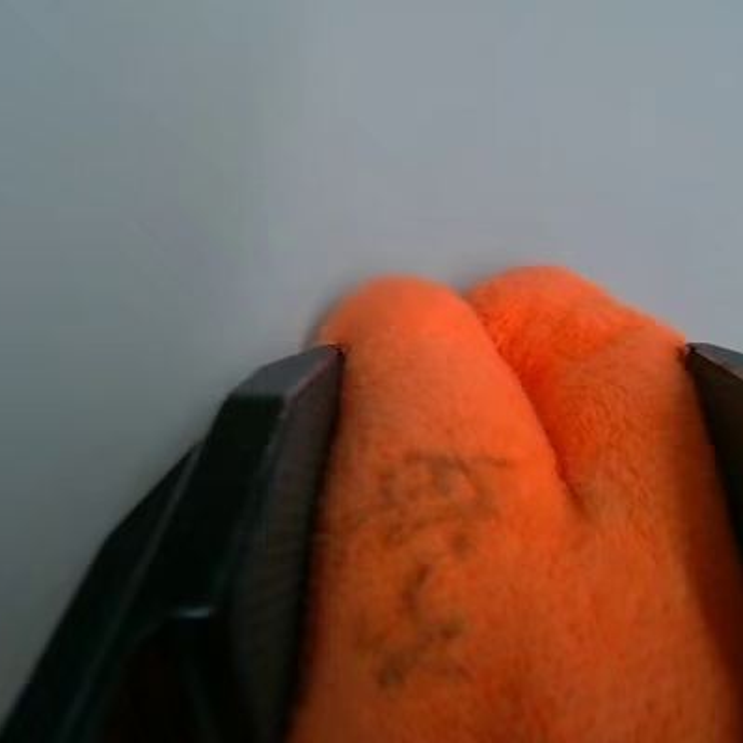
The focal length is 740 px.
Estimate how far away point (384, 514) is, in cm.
7.4
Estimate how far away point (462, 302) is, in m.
0.11
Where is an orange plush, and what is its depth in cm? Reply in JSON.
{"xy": [527, 570], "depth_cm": 7.2}
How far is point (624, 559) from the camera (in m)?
0.07
